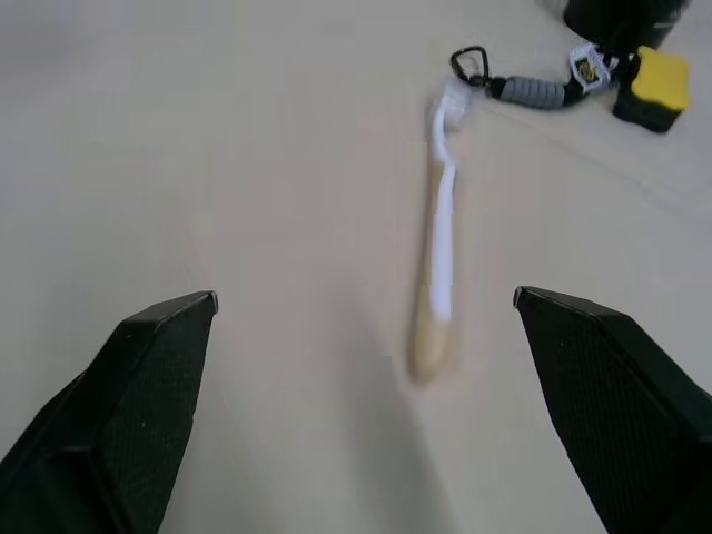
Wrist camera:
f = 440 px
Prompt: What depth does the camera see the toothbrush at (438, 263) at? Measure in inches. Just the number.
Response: 7.9

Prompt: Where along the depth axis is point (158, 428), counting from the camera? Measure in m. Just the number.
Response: 0.069

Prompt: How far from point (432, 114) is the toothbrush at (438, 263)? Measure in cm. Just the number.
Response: 11.2

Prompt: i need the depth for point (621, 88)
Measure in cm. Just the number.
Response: 30.0

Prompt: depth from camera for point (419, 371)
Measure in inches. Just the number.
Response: 6.8

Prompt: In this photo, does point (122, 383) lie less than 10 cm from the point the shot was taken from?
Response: yes

